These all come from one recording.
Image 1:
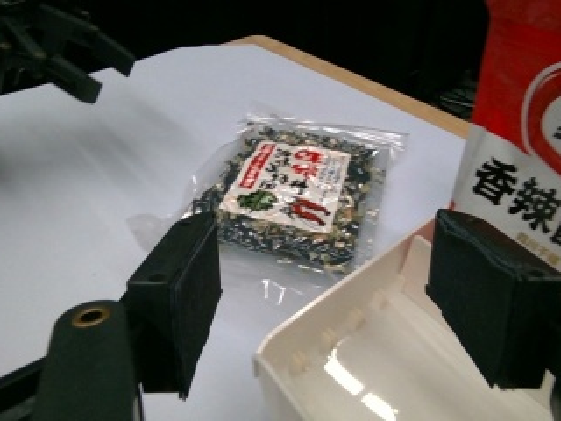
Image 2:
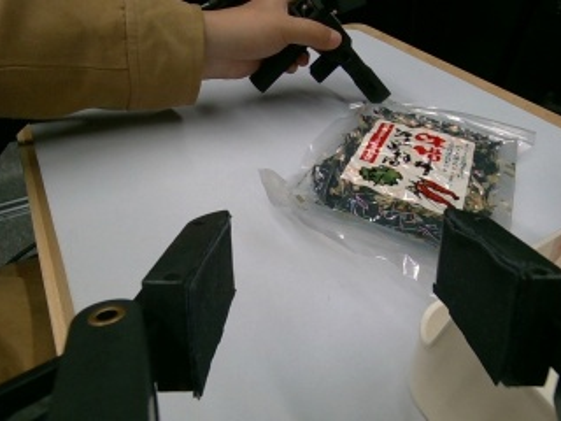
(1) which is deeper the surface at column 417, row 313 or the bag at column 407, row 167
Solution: bag at column 407, row 167
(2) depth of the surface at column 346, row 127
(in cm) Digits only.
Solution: 37.8
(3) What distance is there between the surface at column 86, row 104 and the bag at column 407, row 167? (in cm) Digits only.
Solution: 29.0
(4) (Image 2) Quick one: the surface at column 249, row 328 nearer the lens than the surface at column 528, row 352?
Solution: No.
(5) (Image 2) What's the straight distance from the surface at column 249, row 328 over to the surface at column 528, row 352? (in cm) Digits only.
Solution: 18.2
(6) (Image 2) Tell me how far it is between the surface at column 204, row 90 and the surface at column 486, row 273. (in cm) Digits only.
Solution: 43.8
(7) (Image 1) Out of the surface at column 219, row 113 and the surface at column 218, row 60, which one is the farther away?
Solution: surface at column 218, row 60
